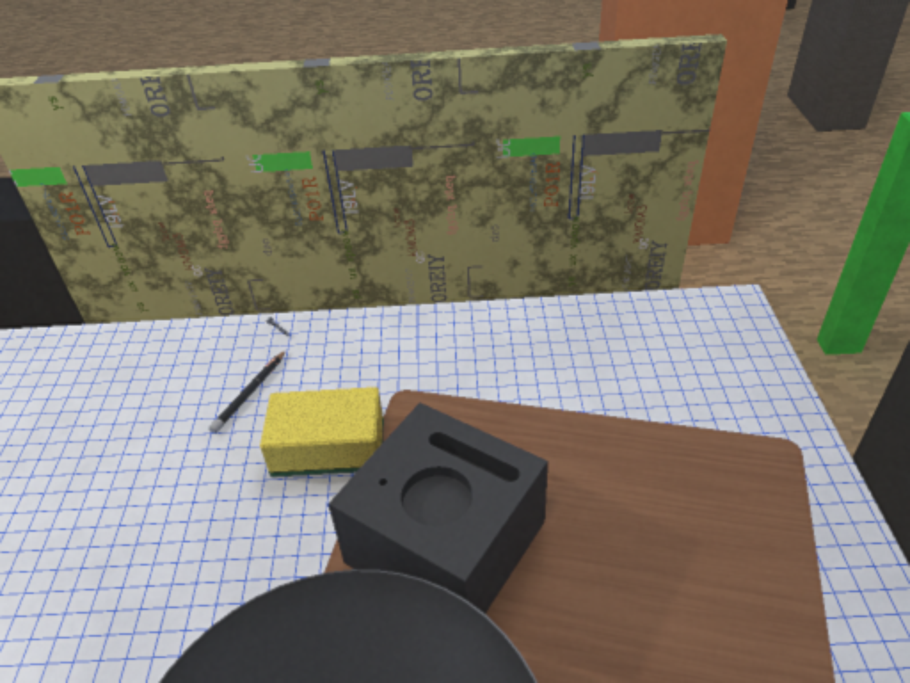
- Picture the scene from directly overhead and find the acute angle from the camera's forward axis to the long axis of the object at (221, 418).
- 28 deg.
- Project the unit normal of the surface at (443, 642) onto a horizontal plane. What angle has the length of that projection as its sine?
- 45 deg.
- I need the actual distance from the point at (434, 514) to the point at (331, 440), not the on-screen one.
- 5 inches.
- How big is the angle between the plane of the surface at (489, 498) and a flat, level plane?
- 0 deg.
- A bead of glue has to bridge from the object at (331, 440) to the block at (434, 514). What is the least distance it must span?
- 1 inch.
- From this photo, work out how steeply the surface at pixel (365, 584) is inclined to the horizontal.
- 55 deg.
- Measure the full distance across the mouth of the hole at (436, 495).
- 2 inches.
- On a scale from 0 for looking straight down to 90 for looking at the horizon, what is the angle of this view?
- 47 deg.
